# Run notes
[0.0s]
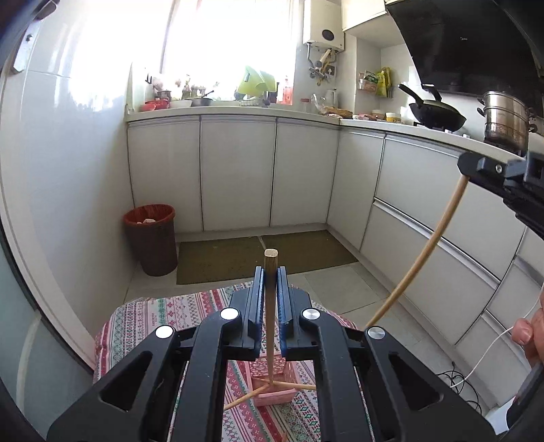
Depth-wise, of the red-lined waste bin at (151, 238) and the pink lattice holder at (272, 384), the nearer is the pink lattice holder.
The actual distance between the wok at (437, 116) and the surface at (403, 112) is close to 62.2 centimeters.
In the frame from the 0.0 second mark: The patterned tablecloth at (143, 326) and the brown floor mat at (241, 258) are 76.5 centimeters apart.
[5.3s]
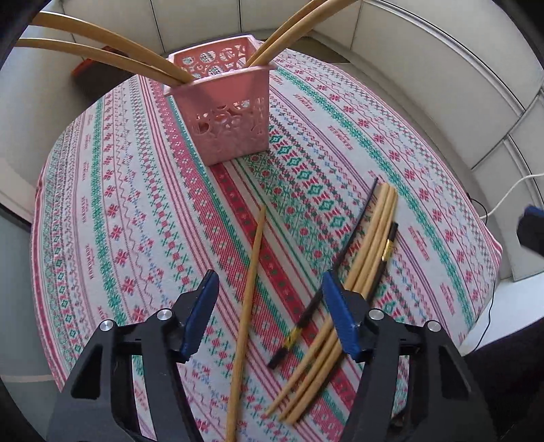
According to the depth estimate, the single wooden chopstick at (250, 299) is 15.4 centimeters from the camera.
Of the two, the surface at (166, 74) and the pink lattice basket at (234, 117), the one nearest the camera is the surface at (166, 74).
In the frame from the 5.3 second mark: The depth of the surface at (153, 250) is 17.0 centimeters.
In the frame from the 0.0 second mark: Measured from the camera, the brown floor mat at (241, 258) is 114.2 centimeters away.
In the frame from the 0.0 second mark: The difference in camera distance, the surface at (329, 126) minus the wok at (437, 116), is 47.8 centimeters.
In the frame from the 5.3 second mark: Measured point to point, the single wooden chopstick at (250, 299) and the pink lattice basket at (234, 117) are 14.5 centimeters apart.
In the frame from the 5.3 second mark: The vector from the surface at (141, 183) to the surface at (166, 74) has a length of 13.7 centimeters.
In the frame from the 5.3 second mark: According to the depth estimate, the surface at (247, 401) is 12.4 centimeters from the camera.
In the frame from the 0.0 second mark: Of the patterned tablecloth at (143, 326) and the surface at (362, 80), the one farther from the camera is the surface at (362, 80).
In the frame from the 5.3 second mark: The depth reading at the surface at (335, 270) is 16.4 centimeters.
